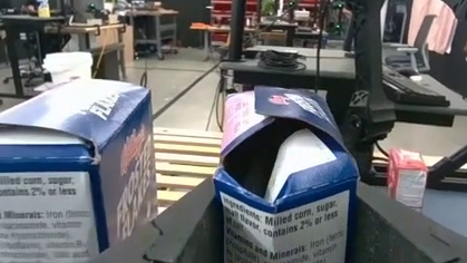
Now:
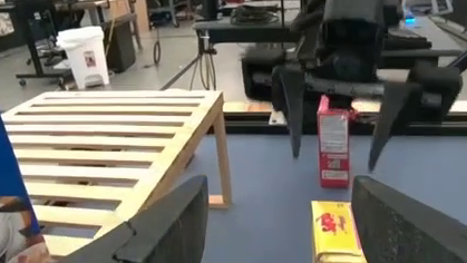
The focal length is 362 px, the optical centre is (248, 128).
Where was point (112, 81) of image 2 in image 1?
hidden
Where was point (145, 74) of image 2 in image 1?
hidden
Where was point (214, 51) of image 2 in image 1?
[233, 91]
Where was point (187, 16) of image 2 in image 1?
[172, 49]
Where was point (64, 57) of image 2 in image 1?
[47, 79]
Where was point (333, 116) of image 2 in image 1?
[412, 171]
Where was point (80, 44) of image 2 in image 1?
[68, 68]
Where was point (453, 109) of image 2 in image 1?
out of view
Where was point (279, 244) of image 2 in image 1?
out of view
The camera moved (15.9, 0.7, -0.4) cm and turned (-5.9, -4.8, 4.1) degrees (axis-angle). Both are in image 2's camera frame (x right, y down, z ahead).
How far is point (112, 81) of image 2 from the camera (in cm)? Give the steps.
Same point in image 1: hidden, so can't triangulate
Depth ≈ 412.2 cm
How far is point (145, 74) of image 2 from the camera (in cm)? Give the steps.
Same point in image 1: hidden, so can't triangulate
Depth ≈ 429.8 cm
